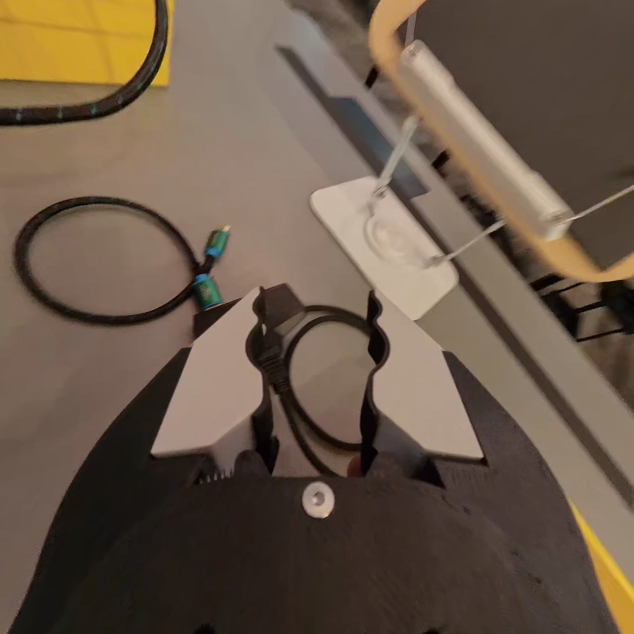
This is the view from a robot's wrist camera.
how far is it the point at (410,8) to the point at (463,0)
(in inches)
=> 1.8 inches.
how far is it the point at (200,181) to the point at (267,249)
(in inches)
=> 4.3 inches.
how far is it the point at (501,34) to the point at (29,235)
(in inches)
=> 16.8 inches.
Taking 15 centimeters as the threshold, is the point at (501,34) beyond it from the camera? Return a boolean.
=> True
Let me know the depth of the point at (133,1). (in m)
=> 0.259 meters.
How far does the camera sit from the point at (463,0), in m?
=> 0.235 meters.
